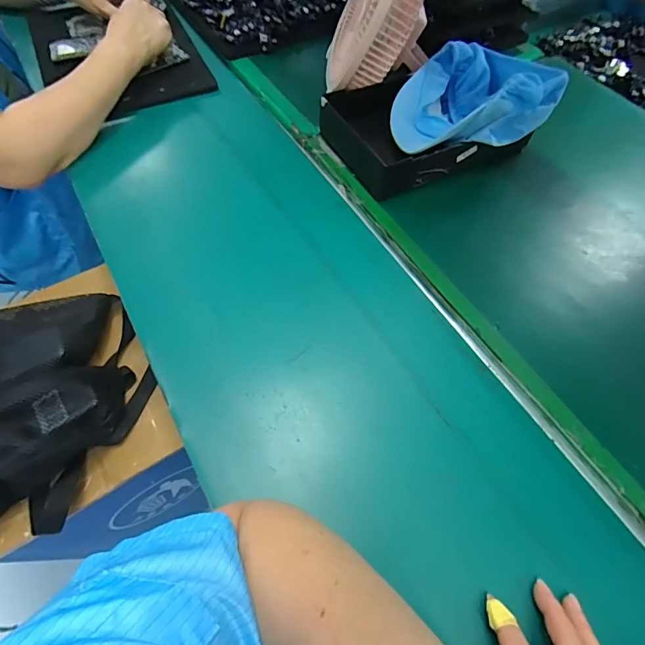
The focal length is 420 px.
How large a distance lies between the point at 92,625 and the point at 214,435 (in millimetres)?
222

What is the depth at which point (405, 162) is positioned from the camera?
49.2 centimetres

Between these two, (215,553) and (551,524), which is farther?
(551,524)

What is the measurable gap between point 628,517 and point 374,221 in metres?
0.39

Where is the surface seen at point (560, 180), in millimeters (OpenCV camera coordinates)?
(332, -198, 586)

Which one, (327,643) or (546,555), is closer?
(327,643)

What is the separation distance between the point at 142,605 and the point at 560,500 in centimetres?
34.7

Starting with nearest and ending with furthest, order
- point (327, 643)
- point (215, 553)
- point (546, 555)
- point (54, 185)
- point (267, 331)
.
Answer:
point (327, 643), point (215, 553), point (546, 555), point (267, 331), point (54, 185)

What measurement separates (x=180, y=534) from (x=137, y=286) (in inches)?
12.08

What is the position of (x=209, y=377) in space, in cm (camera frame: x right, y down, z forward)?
(-11.5, 5.6, 42.8)

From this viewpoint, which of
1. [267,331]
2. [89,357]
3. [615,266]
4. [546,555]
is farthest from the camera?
[89,357]

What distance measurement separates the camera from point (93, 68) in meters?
0.56

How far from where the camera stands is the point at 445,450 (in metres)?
0.40

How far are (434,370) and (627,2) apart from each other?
0.87m

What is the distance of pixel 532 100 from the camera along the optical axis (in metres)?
0.46

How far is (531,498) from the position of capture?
37.7cm

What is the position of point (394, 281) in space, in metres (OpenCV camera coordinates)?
(0.083, -0.048, 0.487)

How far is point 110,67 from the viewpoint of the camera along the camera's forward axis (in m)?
0.58

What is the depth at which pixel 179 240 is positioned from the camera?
514 mm

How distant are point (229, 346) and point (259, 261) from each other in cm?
11.5

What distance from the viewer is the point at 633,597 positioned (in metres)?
0.33

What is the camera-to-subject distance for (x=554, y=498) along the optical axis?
0.38 meters

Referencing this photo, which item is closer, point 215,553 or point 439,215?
point 215,553
